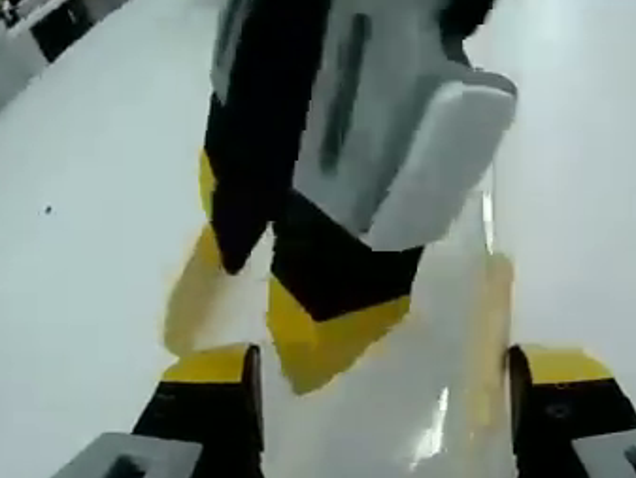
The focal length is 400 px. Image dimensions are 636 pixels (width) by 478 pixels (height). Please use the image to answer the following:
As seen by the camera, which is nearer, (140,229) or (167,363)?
(167,363)

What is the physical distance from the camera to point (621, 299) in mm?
169

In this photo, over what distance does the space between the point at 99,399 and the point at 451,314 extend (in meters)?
0.233

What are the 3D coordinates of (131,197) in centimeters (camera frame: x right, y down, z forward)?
(-17.1, -3.0, 33.6)

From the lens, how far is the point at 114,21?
76.9cm

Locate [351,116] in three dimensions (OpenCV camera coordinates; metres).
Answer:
(0.005, -0.019, 0.060)

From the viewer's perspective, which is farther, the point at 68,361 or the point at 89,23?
the point at 89,23

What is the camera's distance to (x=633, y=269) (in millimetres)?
174

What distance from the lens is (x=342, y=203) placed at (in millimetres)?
66

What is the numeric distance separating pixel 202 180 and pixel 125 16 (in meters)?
0.891

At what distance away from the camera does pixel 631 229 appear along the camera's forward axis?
0.186 meters

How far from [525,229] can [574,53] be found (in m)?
0.215

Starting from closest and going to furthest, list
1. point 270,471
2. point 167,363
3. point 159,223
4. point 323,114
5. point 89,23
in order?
1. point 323,114
2. point 270,471
3. point 167,363
4. point 159,223
5. point 89,23

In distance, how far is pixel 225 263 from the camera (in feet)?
0.507

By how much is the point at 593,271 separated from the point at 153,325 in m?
0.271

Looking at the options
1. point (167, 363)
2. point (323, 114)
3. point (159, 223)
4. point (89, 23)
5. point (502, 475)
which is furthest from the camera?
point (89, 23)

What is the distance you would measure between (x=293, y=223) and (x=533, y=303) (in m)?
0.164

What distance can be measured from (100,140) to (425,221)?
0.460m

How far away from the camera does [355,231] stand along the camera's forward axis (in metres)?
0.066

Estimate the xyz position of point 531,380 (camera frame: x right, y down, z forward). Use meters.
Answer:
(0.048, 0.036, 0.082)

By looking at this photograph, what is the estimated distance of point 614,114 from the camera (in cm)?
23.6

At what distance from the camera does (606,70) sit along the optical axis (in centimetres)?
26.3

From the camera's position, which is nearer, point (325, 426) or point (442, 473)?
point (442, 473)
